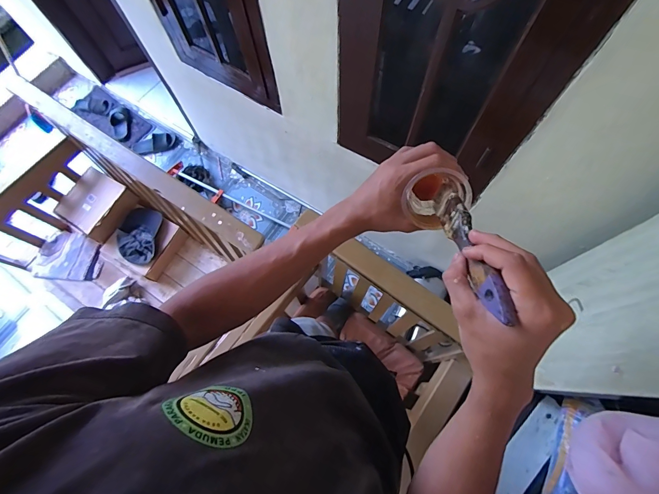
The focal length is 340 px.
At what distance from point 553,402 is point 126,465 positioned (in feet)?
2.990

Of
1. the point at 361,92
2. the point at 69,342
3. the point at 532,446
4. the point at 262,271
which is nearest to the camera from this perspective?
the point at 69,342

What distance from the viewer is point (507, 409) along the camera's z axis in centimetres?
28.5

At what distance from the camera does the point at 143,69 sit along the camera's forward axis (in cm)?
232.8

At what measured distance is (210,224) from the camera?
3.383 ft

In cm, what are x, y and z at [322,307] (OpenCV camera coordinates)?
(-2.9, 25.6, 142.6)

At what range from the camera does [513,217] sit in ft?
3.459

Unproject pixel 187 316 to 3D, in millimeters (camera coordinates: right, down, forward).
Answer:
(-153, 74, 364)

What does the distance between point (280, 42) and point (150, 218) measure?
1017 millimetres

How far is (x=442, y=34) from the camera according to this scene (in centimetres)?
69.7

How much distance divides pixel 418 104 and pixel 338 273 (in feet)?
2.052

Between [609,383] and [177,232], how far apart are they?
5.125 feet

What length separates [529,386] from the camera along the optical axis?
0.279 m

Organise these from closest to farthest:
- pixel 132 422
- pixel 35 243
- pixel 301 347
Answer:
pixel 132 422, pixel 301 347, pixel 35 243

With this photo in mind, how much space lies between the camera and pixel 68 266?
164.1 cm

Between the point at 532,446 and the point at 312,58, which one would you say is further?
the point at 312,58

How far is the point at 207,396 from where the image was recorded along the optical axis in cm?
25.6

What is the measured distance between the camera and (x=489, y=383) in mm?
276

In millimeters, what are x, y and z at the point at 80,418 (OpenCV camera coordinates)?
(-148, 102, 202)

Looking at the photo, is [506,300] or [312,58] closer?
[506,300]

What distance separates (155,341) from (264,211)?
69.94 inches

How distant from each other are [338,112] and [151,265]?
1.059 m

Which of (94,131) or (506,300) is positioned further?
(94,131)
